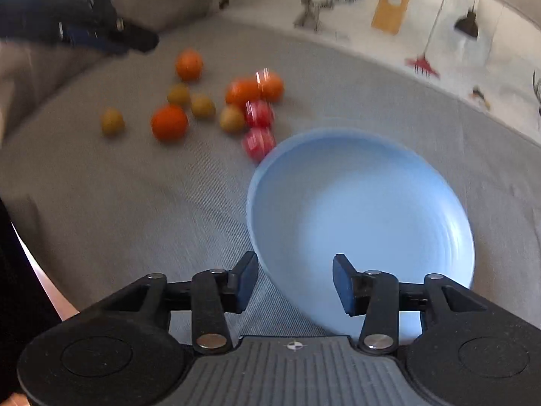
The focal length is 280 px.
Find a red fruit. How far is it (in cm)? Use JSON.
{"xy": [259, 113], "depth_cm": 27.3}
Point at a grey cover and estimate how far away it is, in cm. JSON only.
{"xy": [104, 213], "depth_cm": 19.7}
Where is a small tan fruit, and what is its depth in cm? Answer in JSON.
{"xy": [203, 107], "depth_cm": 27.5}
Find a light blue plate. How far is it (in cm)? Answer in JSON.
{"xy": [328, 192], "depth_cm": 25.2}
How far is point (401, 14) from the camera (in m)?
0.473
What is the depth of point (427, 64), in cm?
49.3
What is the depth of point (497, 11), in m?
0.389
